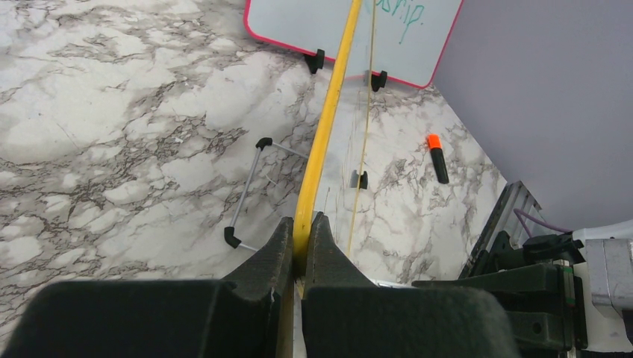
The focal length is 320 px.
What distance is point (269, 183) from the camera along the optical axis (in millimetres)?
414

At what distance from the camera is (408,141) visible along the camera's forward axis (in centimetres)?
62.9

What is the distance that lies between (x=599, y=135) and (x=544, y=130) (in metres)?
0.096

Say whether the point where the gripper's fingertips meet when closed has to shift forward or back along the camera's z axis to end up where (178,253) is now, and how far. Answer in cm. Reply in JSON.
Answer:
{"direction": "forward", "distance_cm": 17.1}

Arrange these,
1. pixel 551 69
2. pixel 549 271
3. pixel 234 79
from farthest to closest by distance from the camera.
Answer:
pixel 551 69, pixel 234 79, pixel 549 271

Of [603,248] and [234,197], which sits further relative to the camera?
[234,197]

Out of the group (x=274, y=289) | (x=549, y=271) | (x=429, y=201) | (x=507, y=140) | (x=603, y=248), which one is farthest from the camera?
(x=507, y=140)

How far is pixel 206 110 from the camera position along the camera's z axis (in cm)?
40.8

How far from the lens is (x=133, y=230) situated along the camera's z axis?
1.008 feet

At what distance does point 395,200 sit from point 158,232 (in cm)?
35.7

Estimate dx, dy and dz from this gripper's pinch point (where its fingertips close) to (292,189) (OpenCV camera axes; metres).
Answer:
(-0.029, -0.010, 0.280)

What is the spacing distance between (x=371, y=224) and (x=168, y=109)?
31.3cm

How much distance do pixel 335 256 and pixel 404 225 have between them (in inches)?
17.60

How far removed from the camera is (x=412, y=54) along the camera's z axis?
25.02 inches

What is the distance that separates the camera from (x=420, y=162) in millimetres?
620

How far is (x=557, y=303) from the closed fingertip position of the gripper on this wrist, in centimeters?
21.1

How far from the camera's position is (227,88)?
0.440 metres

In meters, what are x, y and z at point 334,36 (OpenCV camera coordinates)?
(0.026, -0.247, 0.543)

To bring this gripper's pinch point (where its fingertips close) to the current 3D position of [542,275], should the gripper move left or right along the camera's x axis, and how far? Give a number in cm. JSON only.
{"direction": "right", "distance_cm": 17.5}

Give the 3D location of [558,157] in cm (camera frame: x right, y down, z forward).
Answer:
(54.8, -5.7, 73.2)

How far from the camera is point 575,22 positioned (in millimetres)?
615

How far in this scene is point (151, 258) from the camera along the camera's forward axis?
0.305 m

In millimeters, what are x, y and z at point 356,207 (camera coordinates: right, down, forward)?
(54, 37, 478)

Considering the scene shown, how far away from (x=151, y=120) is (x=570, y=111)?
796 millimetres

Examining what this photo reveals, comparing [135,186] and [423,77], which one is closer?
[135,186]

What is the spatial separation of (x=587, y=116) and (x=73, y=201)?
0.882 meters

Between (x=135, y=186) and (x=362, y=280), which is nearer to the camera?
(x=362, y=280)
